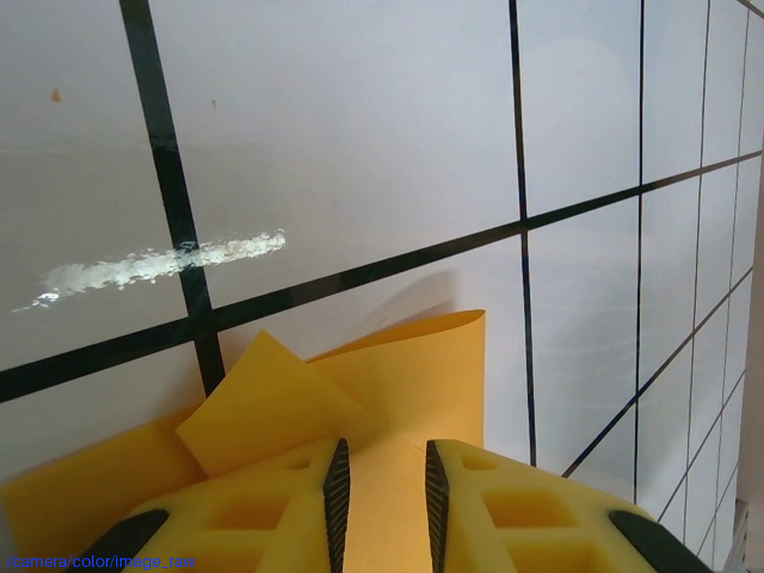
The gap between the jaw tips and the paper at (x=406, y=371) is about 2.2 centimetres.
